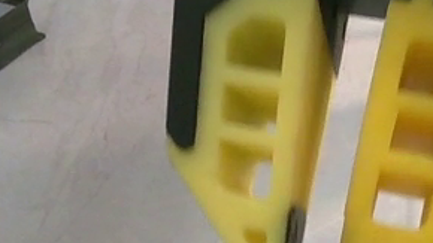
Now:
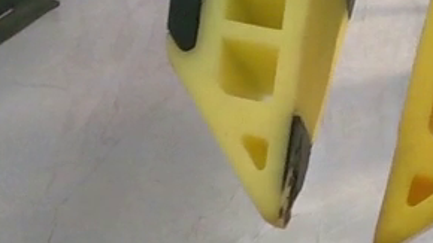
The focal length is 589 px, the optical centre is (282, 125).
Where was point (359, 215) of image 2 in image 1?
hidden
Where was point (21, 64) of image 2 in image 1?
[9, 100]
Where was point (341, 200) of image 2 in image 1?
[330, 229]
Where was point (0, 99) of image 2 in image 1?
out of view
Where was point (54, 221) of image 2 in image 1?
out of view
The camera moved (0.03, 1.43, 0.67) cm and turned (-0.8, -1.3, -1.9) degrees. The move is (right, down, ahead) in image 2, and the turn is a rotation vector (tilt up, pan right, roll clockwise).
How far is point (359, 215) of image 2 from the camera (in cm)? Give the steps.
Match in image 1: hidden, so can't triangulate
Depth ≈ 33.7 cm
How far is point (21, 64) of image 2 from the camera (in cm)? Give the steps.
Match in image 1: (9, 100)
Lens distortion: small
Without the rotation = (9, 100) rotated by (0.8, 1.3, 1.9) degrees = (26, 83)
Shift in y = 83 - 64 = 19 px
Pixels from centre = 83 - 125 = -42 px
Depth = (focal length × move down - pixels from centre × move ahead) / shift = (589 × 1.43 - (-42) × 0.67) / 19 = (842.27 - (-28.14)) / 19 = 870.41 / 19 = 45.8 cm
